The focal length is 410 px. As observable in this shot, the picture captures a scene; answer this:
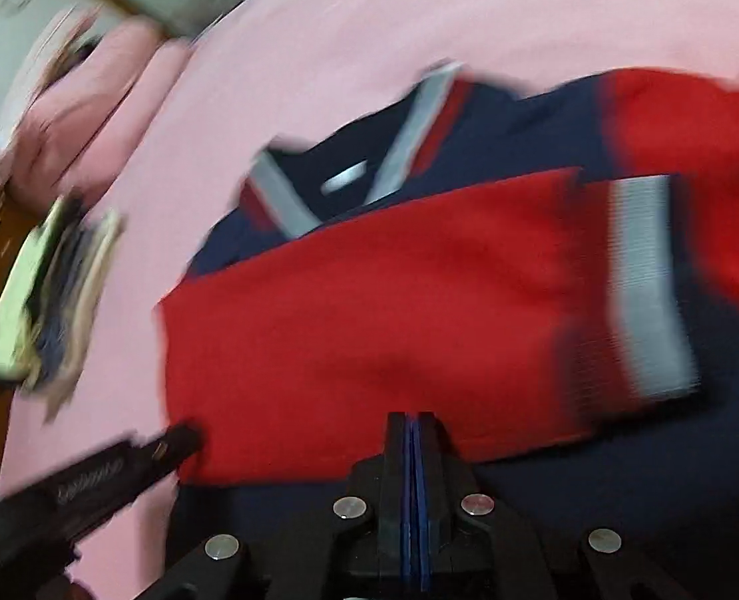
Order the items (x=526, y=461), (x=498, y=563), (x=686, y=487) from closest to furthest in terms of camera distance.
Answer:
(x=498, y=563)
(x=686, y=487)
(x=526, y=461)

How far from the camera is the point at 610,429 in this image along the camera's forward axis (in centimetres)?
10.5

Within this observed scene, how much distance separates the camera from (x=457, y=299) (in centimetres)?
13.7

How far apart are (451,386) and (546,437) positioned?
34 millimetres

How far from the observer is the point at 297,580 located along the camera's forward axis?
5.9 cm

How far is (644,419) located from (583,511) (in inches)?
1.33

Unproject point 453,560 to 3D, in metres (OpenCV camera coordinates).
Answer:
(0.016, 0.050, 0.066)

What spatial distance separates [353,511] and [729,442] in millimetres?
109

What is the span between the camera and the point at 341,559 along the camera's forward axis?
0.227 ft

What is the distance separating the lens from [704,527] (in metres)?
0.07

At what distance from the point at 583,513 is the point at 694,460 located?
38 mm

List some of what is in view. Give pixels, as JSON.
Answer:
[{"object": "pink pillow", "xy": [83, 96]}]

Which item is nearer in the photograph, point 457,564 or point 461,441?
point 457,564

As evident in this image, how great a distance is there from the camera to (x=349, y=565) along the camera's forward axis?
0.07 m

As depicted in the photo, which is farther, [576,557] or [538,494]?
[538,494]

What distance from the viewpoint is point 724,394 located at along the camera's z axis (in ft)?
0.28

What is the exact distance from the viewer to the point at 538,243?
0.421 feet

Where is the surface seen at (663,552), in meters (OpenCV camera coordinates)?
(0.084, 0.072, 0.079)
